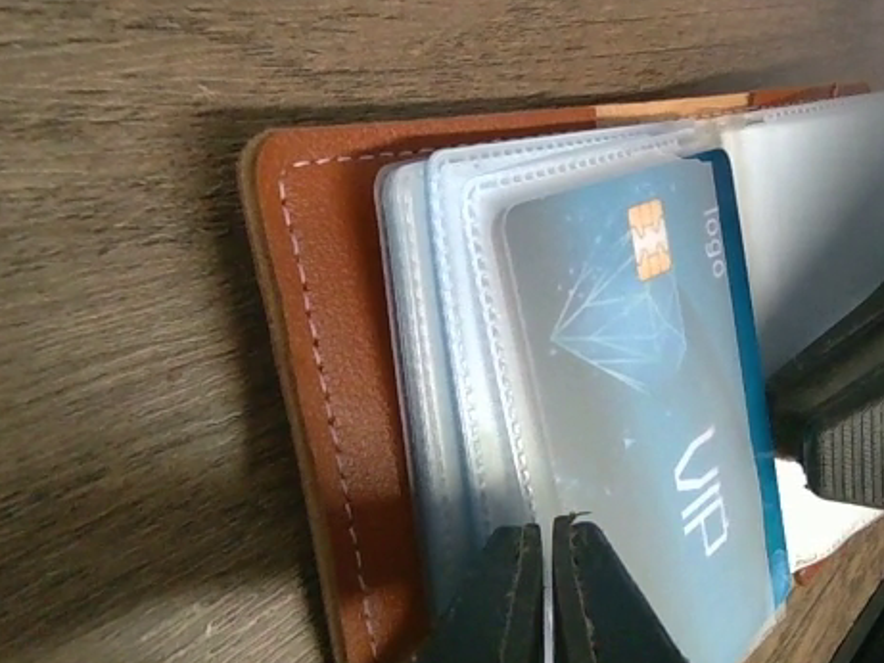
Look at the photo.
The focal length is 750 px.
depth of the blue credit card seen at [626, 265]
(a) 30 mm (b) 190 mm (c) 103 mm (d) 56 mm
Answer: (c)
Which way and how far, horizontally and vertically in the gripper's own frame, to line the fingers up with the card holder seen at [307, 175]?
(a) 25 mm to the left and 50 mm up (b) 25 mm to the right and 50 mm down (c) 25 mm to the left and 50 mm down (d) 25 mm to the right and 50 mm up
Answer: (a)
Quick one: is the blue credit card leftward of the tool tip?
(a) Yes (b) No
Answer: (b)
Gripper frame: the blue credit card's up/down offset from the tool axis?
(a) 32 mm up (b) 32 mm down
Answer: (a)
